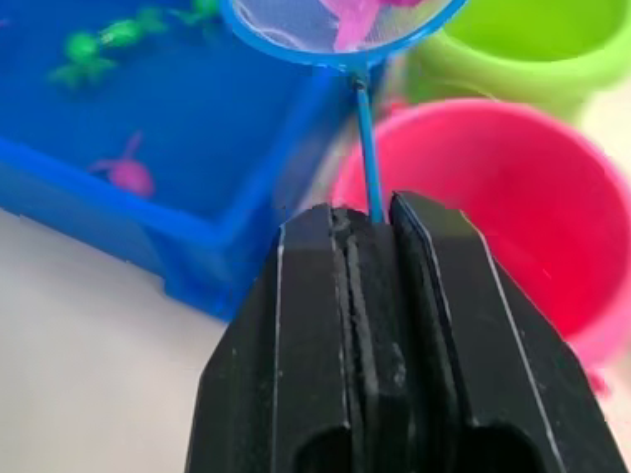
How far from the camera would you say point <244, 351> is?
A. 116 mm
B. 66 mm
B.

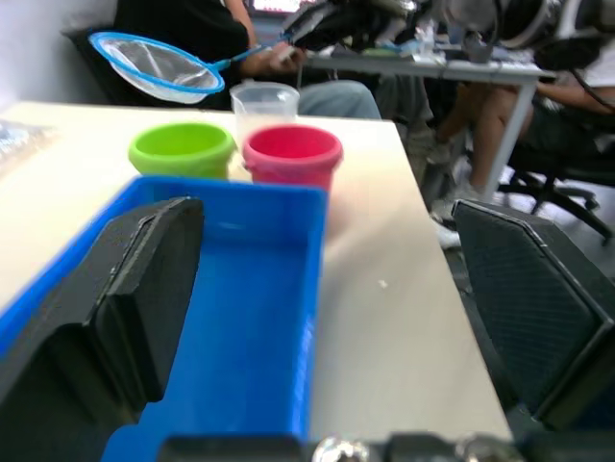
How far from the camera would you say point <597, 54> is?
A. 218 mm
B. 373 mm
B.

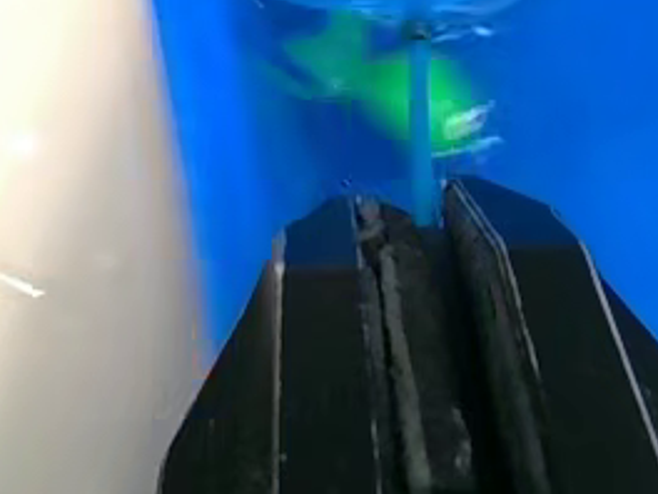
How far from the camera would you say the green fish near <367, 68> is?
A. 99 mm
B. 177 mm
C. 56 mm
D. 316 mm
B.

